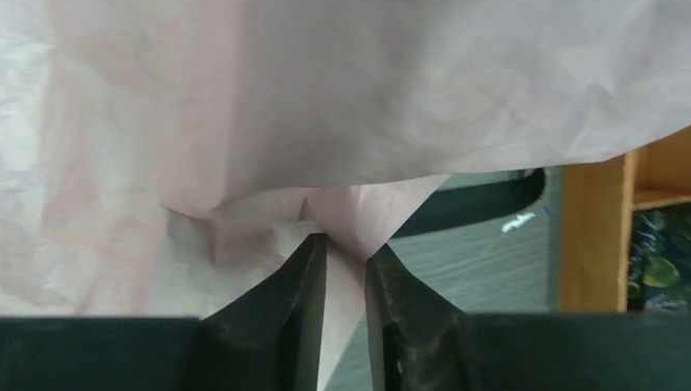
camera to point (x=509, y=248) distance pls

12.0 inches or so.

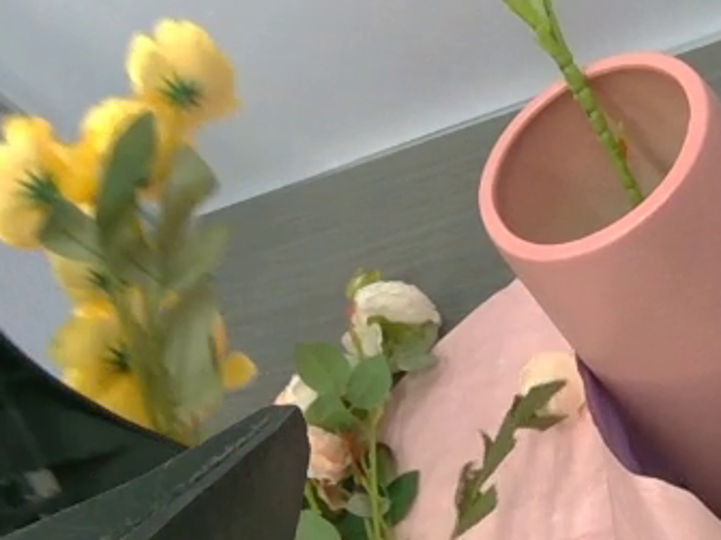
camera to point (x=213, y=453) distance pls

4.9 inches or so.

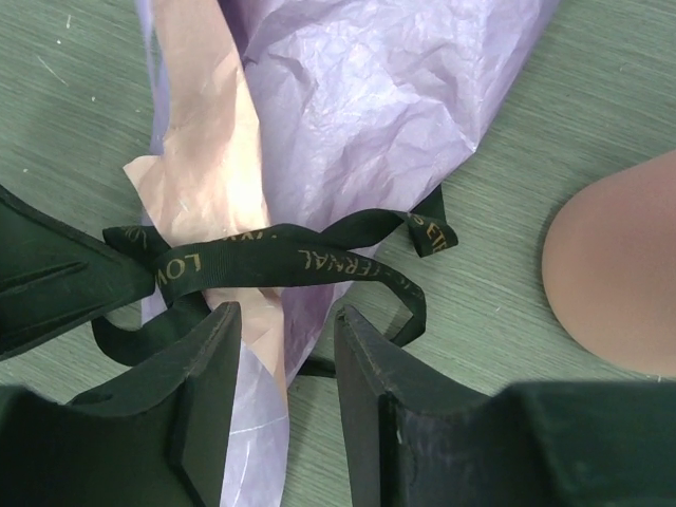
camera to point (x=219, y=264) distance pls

7.8 inches or so.

